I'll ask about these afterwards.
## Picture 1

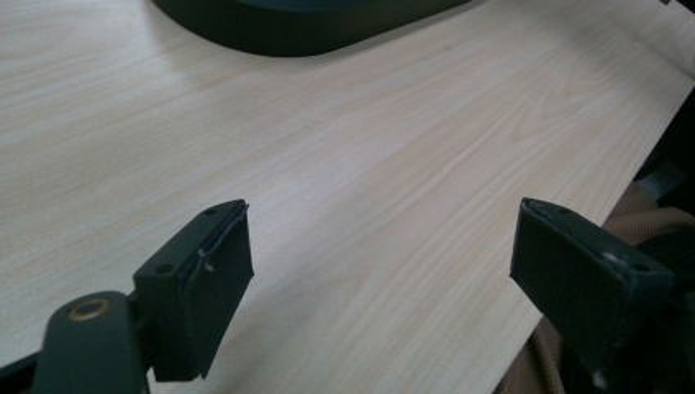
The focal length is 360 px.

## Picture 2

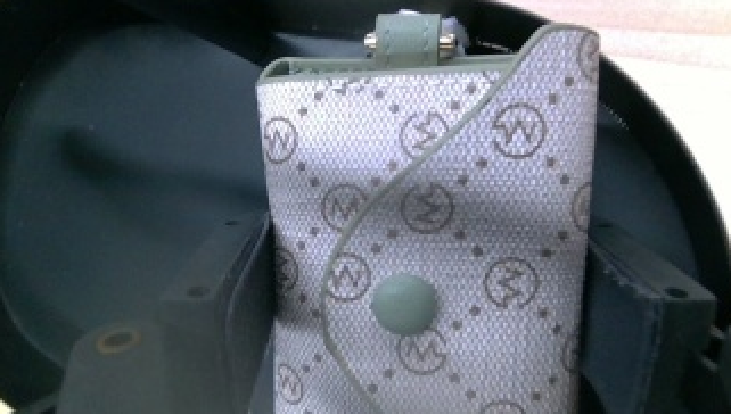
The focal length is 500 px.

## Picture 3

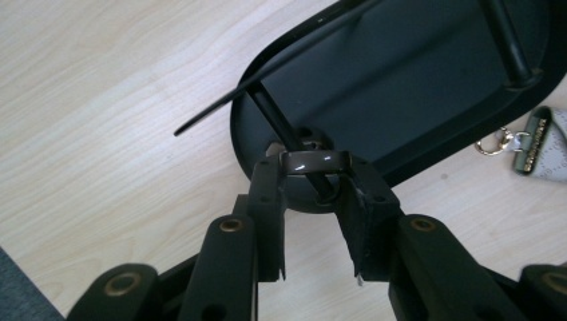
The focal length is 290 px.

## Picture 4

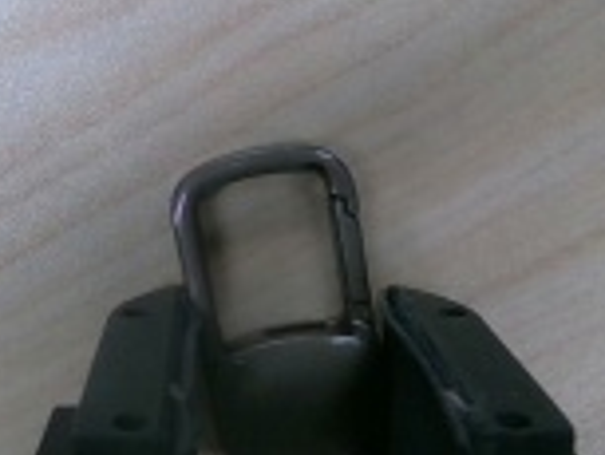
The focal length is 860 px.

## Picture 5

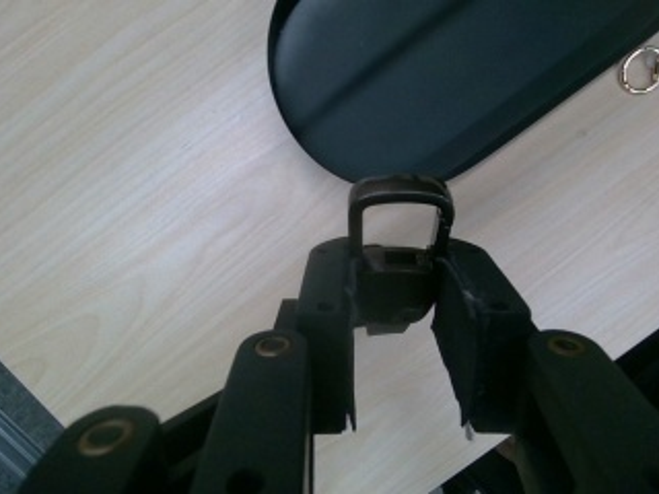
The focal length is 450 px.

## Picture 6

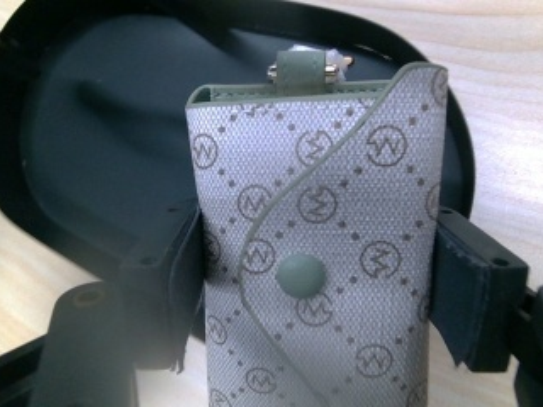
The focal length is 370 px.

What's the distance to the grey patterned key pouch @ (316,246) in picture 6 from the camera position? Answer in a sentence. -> The grey patterned key pouch @ (316,246) in picture 6 lies at roughly 0.077 m from the camera.
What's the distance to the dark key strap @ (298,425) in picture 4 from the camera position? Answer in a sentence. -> The dark key strap @ (298,425) in picture 4 sits 0.088 m from the camera.
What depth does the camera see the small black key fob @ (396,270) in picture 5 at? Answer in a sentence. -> The small black key fob @ (396,270) in picture 5 is at a depth of 0.107 m.
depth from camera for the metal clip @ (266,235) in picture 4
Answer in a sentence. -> The metal clip @ (266,235) in picture 4 lies at roughly 0.102 m from the camera.
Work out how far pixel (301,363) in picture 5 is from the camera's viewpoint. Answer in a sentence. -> The scene depth at pixel (301,363) in picture 5 is 0.068 m.
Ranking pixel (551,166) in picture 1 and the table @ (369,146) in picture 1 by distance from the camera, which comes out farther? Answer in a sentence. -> Looking at pixel (551,166) in picture 1 and the table @ (369,146) in picture 1, the one further back is pixel (551,166) in picture 1.
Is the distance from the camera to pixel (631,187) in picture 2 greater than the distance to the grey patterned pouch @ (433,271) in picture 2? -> Yes
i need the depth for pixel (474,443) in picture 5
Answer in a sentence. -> The camera's distance to pixel (474,443) in picture 5 comes out to 0.324 m.
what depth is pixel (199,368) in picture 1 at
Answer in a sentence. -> Measured from the camera, pixel (199,368) in picture 1 is 0.070 m away.
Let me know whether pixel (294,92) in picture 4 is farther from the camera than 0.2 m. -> No
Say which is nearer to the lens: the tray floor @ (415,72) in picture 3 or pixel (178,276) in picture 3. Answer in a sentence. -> Of the tray floor @ (415,72) in picture 3 and pixel (178,276) in picture 3, the one in front from the camera's view is pixel (178,276) in picture 3.
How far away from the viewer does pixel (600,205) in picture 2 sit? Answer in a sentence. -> The depth of pixel (600,205) in picture 2 is 0.117 m.
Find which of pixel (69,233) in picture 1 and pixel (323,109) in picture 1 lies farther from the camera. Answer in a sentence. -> When pixel (69,233) in picture 1 and pixel (323,109) in picture 1 are compared by camera distance, the farther is pixel (323,109) in picture 1.
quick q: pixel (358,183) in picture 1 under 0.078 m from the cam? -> No
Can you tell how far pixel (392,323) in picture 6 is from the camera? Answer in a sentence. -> The image puts pixel (392,323) in picture 6 at a depth of 0.078 m.
